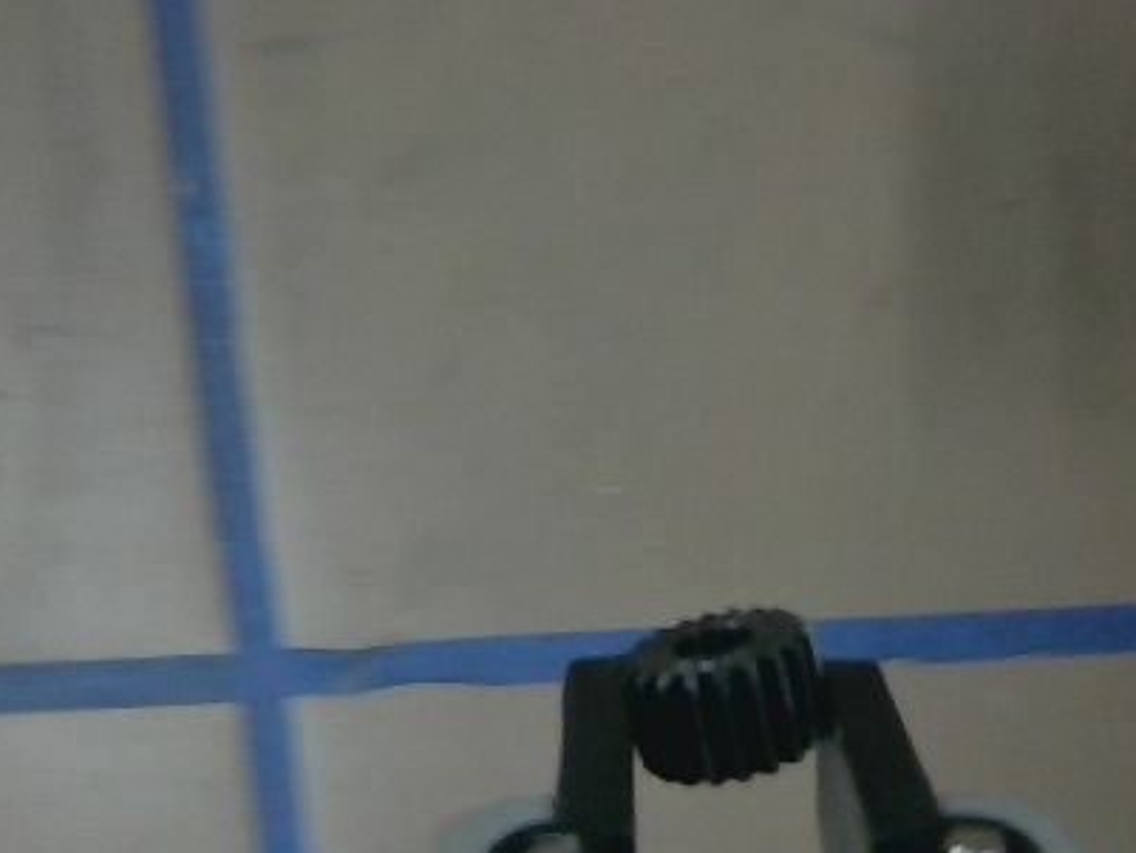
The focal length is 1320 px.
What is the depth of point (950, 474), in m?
0.25
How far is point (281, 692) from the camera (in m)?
0.26
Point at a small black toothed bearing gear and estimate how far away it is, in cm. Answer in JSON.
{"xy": [723, 687], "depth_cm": 14.3}
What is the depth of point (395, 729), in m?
0.26
